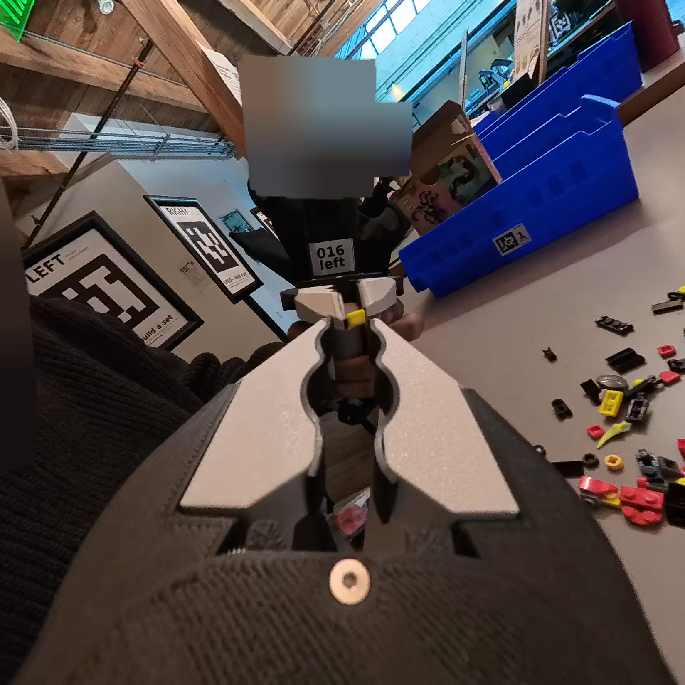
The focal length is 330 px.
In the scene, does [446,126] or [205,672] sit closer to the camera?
[205,672]

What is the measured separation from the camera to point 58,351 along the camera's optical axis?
27.9 centimetres

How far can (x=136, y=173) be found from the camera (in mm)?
3862

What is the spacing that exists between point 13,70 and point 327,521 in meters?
4.296

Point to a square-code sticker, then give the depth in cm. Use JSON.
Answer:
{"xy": [511, 240], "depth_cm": 44.6}

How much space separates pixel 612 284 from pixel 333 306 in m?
0.278

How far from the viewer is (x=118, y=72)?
132.47 inches

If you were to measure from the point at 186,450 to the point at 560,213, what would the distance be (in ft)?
1.593

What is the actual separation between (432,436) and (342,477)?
1.653 metres

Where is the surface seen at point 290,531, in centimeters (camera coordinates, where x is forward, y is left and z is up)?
(7.4, 1.1, -4.2)

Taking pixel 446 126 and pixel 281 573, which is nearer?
pixel 281 573

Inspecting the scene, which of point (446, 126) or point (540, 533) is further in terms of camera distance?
point (446, 126)

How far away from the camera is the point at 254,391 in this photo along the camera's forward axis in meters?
0.092

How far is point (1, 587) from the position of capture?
17.1cm

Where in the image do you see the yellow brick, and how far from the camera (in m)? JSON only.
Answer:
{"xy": [355, 317], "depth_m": 0.157}

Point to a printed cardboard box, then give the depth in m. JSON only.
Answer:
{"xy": [449, 167], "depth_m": 0.502}

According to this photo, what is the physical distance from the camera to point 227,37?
4.063 metres

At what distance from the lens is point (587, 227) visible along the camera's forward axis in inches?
15.69

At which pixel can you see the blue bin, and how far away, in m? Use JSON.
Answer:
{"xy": [536, 210], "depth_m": 0.413}

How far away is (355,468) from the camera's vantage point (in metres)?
1.590

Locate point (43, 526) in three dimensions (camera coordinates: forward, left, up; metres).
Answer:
(0.197, 0.172, -0.107)
